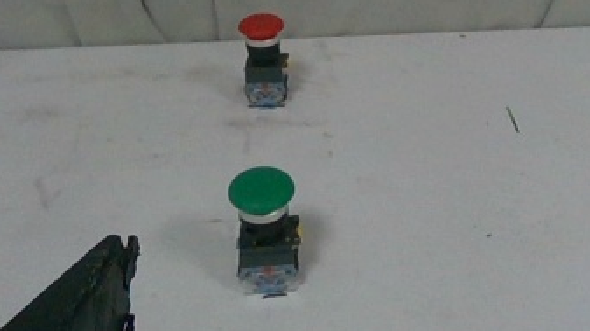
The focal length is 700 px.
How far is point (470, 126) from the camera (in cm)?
57.4
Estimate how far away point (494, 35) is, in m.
0.704
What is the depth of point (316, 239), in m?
0.469
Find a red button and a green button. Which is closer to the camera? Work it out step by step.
Red button: at (263, 25), depth ≈ 57.8 cm
Green button: at (263, 191), depth ≈ 39.3 cm
Comparison: 39.3 < 57.8
Closer: green button
